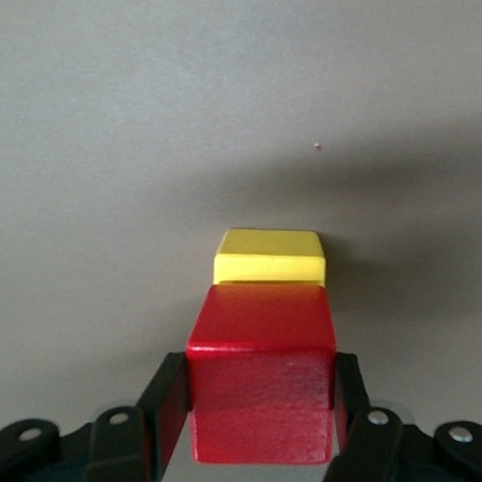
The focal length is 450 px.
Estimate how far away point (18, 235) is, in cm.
23.9
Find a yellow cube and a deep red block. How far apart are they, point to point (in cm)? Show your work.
Yellow cube: pixel (271, 257), depth ≈ 19.8 cm
Deep red block: pixel (262, 372), depth ≈ 15.0 cm
Offset across the image ≈ 3.3 cm
Depth offset = 19.8 - 15.0 = 4.8 cm
Total distance = √(offset across the image² + depth offset²) = √(3.3² + 4.8²) = 5.8 cm
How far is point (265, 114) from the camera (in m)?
0.228
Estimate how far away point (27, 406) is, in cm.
26.1
